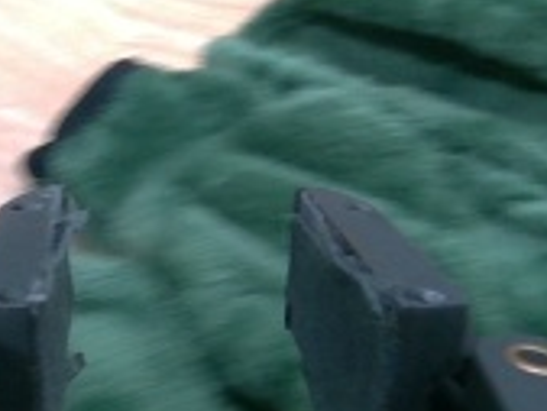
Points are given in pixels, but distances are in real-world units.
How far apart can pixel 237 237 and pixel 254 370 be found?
3.4cm

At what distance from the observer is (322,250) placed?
9.2 centimetres

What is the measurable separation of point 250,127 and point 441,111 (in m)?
0.05

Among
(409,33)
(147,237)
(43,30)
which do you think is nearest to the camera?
(147,237)

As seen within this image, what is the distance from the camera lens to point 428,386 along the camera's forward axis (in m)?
0.08

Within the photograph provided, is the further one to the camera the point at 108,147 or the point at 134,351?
the point at 108,147

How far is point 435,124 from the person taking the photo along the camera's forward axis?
0.20m

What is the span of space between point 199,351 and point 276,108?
0.235 ft

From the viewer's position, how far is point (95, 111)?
20.8 cm

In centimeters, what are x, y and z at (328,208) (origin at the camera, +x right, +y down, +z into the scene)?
(0.7, 0.0, 9.7)

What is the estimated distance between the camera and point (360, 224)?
9.4 cm

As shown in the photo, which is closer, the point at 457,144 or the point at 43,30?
the point at 457,144

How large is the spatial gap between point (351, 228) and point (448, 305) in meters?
0.02

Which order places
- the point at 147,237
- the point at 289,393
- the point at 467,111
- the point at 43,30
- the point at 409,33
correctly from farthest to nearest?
the point at 43,30 → the point at 409,33 → the point at 467,111 → the point at 147,237 → the point at 289,393

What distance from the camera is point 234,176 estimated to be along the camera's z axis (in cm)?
17.9

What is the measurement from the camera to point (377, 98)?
0.20 metres

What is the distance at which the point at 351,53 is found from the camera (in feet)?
0.74

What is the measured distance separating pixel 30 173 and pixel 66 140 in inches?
0.85

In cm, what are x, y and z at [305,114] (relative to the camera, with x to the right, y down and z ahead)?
(0.8, -2.4, 19.2)

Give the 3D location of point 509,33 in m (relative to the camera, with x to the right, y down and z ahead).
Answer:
(0.062, -0.047, 0.208)

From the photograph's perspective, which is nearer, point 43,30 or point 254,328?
point 254,328

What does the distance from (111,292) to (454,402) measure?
0.11m

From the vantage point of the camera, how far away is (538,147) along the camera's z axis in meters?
0.19
